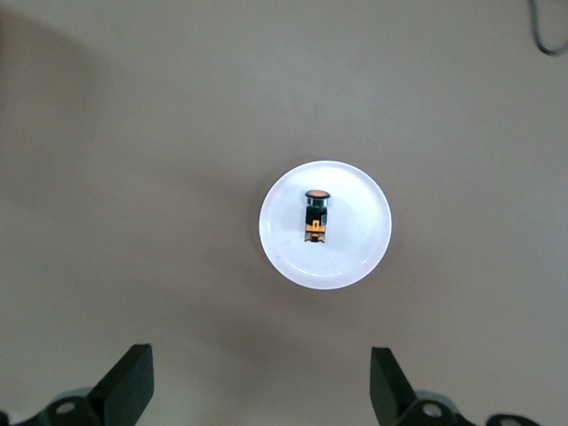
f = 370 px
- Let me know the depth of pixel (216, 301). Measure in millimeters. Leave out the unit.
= 571
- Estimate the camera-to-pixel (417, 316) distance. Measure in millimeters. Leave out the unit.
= 555
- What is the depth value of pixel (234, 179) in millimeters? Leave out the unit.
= 535
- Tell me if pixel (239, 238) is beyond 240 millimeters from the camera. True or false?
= True
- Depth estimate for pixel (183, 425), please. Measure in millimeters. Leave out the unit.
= 613
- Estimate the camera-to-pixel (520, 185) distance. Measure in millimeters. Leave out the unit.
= 511
